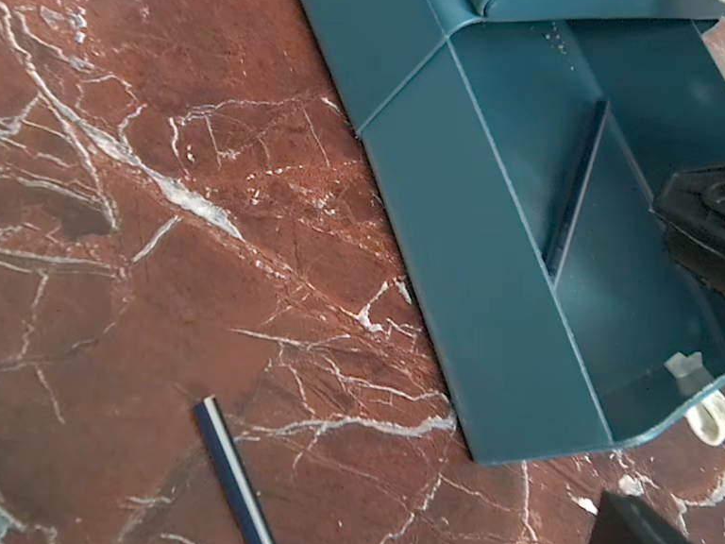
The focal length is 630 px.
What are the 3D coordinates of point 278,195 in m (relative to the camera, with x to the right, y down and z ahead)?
(-0.032, -0.027, 0.234)

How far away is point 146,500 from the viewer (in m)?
0.178

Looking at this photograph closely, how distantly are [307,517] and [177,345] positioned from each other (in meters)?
0.062

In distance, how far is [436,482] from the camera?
23.2 cm

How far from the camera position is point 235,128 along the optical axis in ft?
0.763

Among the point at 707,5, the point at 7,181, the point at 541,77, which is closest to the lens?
the point at 7,181

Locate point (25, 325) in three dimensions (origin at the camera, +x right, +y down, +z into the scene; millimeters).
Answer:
(-95, 14, 172)

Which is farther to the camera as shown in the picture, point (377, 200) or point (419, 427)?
point (377, 200)

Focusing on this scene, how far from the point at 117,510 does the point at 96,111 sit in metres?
0.116

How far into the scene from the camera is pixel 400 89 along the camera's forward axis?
0.751ft

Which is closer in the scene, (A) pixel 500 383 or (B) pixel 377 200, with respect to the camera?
(A) pixel 500 383

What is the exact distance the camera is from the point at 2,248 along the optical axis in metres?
0.175

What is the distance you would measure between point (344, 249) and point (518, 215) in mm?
69

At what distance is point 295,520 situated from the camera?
20.0cm

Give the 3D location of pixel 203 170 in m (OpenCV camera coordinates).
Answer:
(-0.058, -0.034, 0.220)

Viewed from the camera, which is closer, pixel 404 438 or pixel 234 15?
pixel 404 438

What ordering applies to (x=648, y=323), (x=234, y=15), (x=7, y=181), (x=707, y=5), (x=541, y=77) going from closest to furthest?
(x=7, y=181) < (x=234, y=15) < (x=707, y=5) < (x=648, y=323) < (x=541, y=77)

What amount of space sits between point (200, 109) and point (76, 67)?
0.151 ft

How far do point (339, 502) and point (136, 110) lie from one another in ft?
0.455

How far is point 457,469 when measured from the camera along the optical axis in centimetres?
23.8

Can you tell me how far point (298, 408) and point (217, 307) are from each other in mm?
40

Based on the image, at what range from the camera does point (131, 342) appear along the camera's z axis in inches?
7.39

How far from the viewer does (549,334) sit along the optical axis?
0.658 feet
